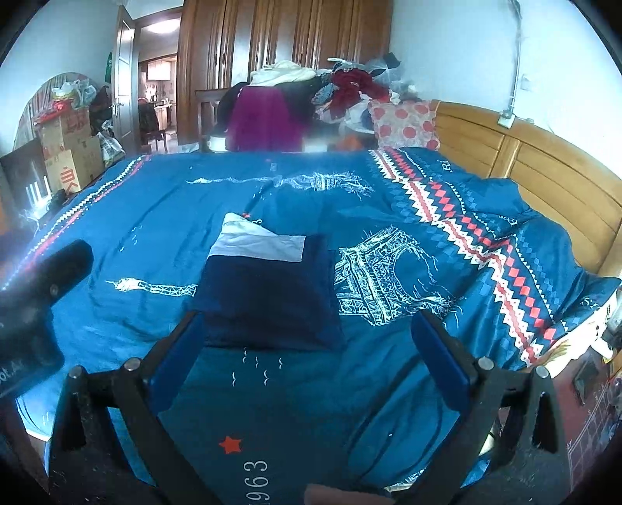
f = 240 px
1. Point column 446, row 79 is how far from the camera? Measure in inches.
about 43.6 in
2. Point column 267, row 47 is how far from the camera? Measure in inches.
about 60.8 in
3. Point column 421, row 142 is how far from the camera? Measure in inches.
about 49.2 in
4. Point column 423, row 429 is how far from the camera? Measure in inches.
about 9.2 in
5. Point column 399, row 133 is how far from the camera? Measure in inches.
about 50.1 in
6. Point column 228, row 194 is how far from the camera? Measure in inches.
about 31.5 in
